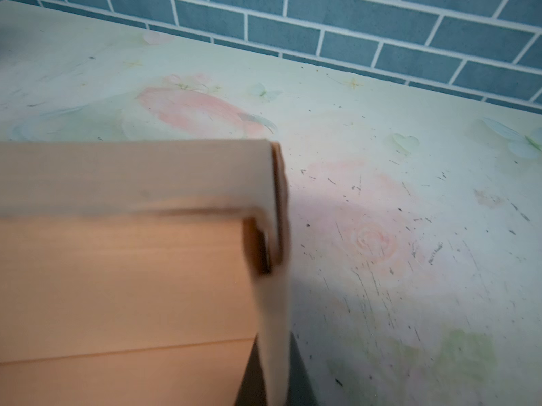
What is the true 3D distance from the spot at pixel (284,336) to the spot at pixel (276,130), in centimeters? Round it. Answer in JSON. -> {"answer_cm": 24}
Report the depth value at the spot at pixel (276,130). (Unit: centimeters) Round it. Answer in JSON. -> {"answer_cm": 28}
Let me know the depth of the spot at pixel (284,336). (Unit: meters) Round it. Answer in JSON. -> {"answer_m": 0.08}
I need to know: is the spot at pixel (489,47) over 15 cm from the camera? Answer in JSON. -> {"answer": true}
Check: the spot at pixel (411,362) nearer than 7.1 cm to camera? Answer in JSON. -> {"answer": false}
